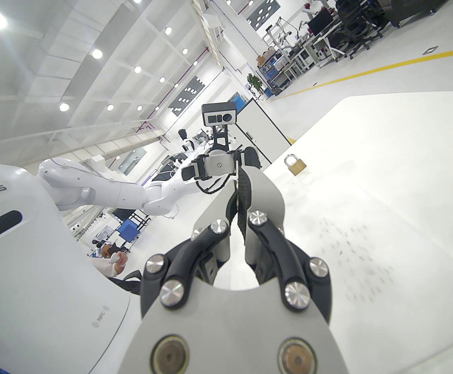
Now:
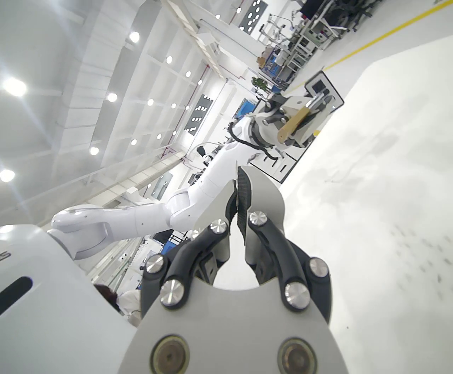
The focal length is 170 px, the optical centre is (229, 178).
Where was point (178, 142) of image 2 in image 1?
[159, 119]
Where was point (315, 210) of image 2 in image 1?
hidden
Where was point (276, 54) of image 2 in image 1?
[276, 58]
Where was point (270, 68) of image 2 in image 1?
[267, 70]
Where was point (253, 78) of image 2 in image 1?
[249, 74]
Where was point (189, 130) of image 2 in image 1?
[173, 109]
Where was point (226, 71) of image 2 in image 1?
[224, 59]
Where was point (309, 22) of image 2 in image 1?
[314, 38]
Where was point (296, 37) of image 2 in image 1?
[298, 47]
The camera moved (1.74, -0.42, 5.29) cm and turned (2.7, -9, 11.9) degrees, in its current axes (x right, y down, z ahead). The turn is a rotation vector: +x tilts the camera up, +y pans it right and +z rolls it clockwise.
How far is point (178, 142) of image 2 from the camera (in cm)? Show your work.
Same point in image 1: (159, 119)
Lens distortion: small
Without the rotation = (159, 119) rotated by (-2.7, 9, -11.9) degrees = (180, 143)
Disparity in x = 180 − 178 = 2 px, too small to triangulate
Depth ≈ 661.0 cm
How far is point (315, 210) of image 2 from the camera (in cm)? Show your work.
Same point in image 1: hidden, so can't triangulate
Depth ≈ 37.3 cm
